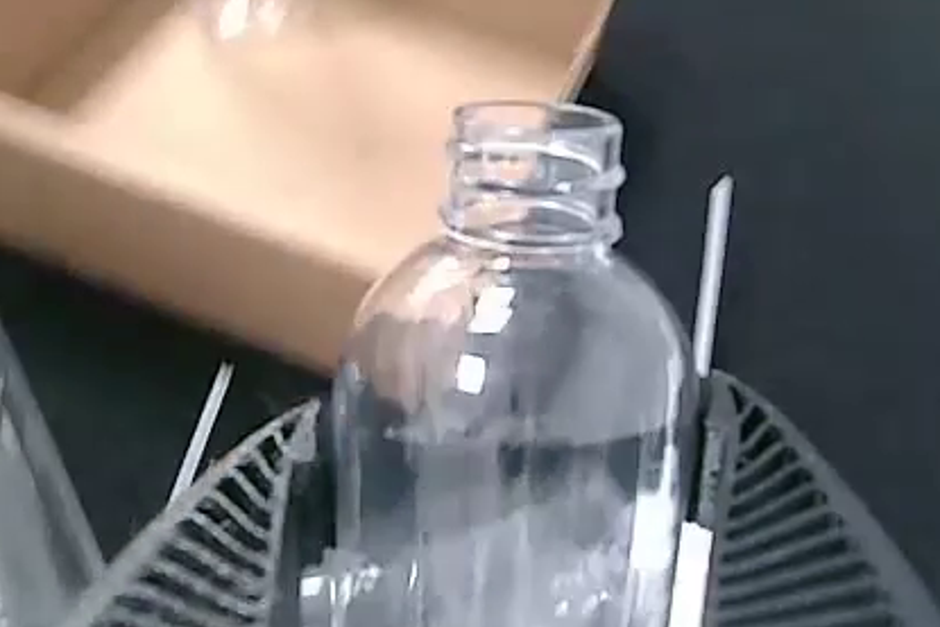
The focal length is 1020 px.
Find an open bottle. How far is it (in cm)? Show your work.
Pixel: (501, 451)
Endpoints: (334, 449), (679, 476)
Apparent size = sqrt((679 - 334)^2 + (476 - 449)^2) = 346 px
Real size: about 4.1 cm
Depth = focal length * real size / apparent size = 1020 * 4.1 / 346 = 12.1 cm
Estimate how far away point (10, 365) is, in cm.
24.4
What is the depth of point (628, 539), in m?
0.117
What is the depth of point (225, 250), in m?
0.230
